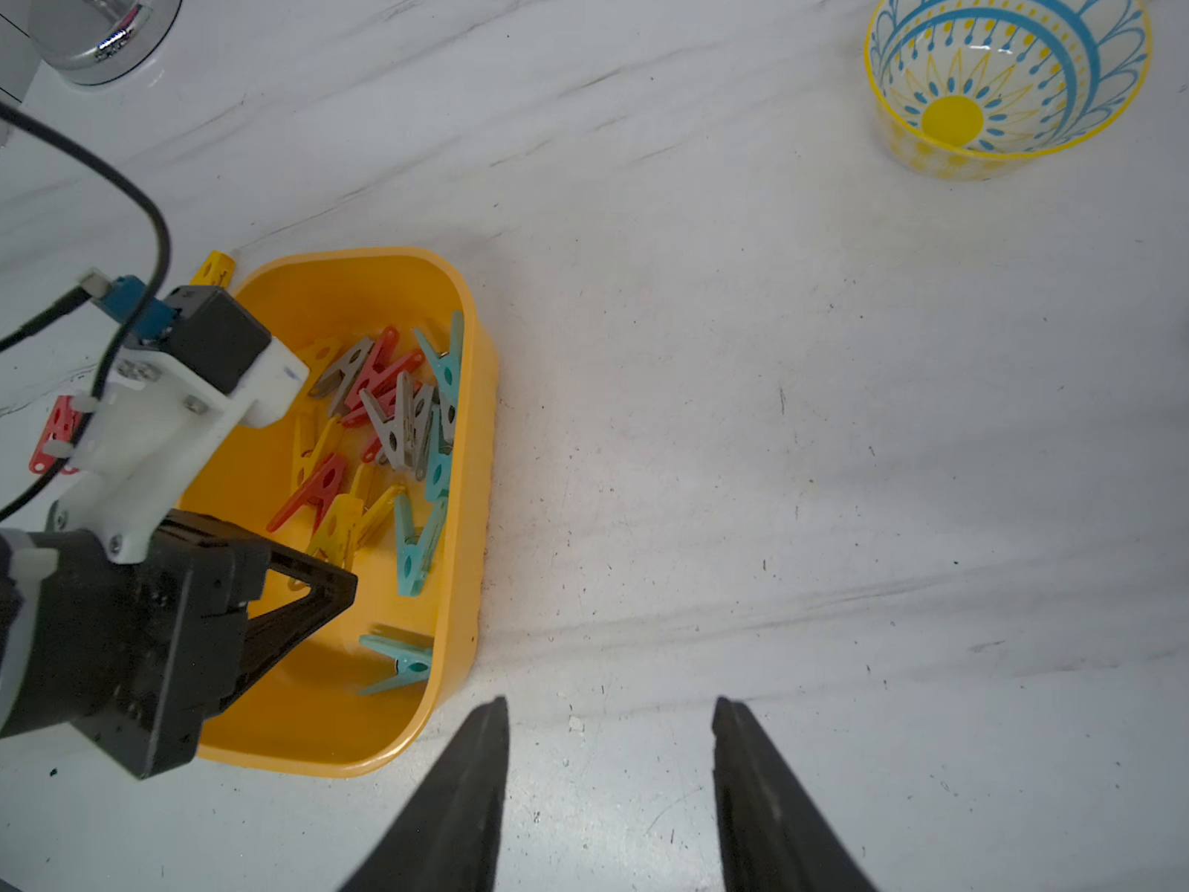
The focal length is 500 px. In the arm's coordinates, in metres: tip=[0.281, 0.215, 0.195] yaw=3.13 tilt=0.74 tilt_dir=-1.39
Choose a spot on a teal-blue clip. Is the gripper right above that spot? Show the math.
Teal-blue clip: pixel (413, 658)
Spot straight below the gripper: (674, 641)
Gap right in the picture ≈ -0.144 m
Gap up in the picture ≈ -0.011 m
Picture right, in the arm's axes = (cos(yaw), sin(yaw)) = (cos(3.13), sin(3.13)) = (-1.000, 0.012)
Picture up, in the arm's axes = (-sin(yaw), cos(yaw)) = (-0.012, -1.000)
Move = gap right · picture right + gap up · picture up = -0.144 · (-1.000, 0.012) + (-0.011) · (-0.012, -1.000) = (0.144, 0.009) m
New position = tip + move = (0.281, 0.215) + (0.144, 0.009) = (0.425, 0.224) m
Length of the move = √(0.144² + 0.009²) = 0.144 m
Lined up (within 0.02 m)? 0.144 ≥ 0.02, so no
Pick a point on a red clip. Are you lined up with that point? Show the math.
Red clip: pixel (319, 490)
Spot straight below the gripper: (674, 641)
Gap right in the picture ≈ -0.217 m
Gap up in the picture ≈ 0.078 m
Picture right, in the arm's axes = (cos(yaw), sin(yaw)) = (cos(3.13), sin(3.13)) = (-1.000, 0.012)
Picture up, in the arm's axes = (-sin(yaw), cos(yaw)) = (-0.012, -1.000)
Move = gap right · picture right + gap up · picture up = -0.217 · (-1.000, 0.012) + 0.078 · (-0.012, -1.000) = (0.216, -0.081) m
New position = tip + move = (0.281, 0.215) + (0.216, -0.081) = (0.497, 0.134) m
Length of the move = √(0.216² + (-0.081)²) = 0.231 m
Lined up (within 0.02 m)? 0.231 ≥ 0.02, so no
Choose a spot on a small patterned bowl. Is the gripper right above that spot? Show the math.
Small patterned bowl: pixel (997, 79)
Spot straight below the gripper: (674, 641)
Gap right in the picture ≈ 0.197 m
Gap up in the picture ≈ 0.294 m
Picture right, in the arm's axes = (cos(yaw), sin(yaw)) = (cos(3.13), sin(3.13)) = (-1.000, 0.012)
Picture up, in the arm's axes = (-sin(yaw), cos(yaw)) = (-0.012, -1.000)
Move = gap right · picture right + gap up · picture up = 0.197 · (-1.000, 0.012) + 0.294 · (-0.012, -1.000) = (-0.201, -0.292) m
New position = tip + move = (0.281, 0.215) + (-0.201, -0.292) = (0.080, -0.077) m
Length of the move = √((-0.201)² + (-0.292)²) = 0.354 m
Lined up (within 0.02 m)? 0.354 ≥ 0.02, so no
